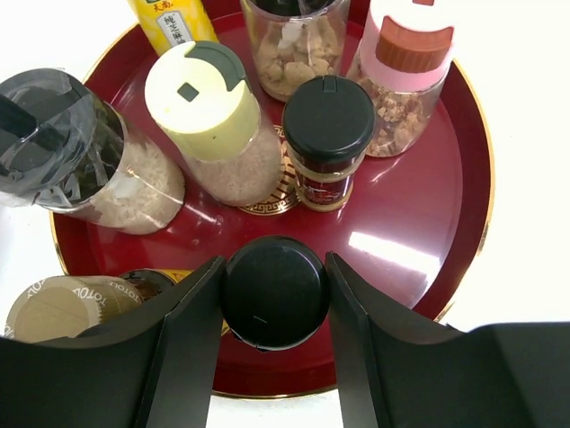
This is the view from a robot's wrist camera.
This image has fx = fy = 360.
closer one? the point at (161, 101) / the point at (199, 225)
The point at (161, 101) is closer.
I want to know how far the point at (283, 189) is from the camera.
The point at (283, 189) sits about 25.4 centimeters away.
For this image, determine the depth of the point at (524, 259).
I'd say 23.4 centimeters.
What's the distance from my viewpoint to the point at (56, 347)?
The camera is 4.2 centimeters from the point at (56, 347).
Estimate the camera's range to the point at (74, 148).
Looks like 15.5 centimeters.
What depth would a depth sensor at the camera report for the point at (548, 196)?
24.2 centimeters.
